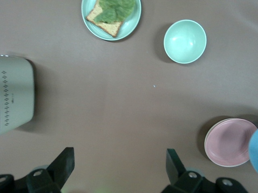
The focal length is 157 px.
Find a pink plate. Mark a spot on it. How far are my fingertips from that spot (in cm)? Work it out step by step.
Where the fingertips would meet: at (120, 157), depth ≈ 16.4 cm
Pink plate: at (229, 141), depth ≈ 58.9 cm
Forward = object depth − fingertip depth = 58.9 − 16.4 = 42.5 cm
Right of the fingertips ≈ 38.8 cm
Down from the fingertips ≈ 10.4 cm
Distance = √(forward² + right² + down²) = √(42.5² + 38.8² + 10.4²) = 58.5 cm
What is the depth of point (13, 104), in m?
0.491
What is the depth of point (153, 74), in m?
0.575
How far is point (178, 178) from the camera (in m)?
0.108
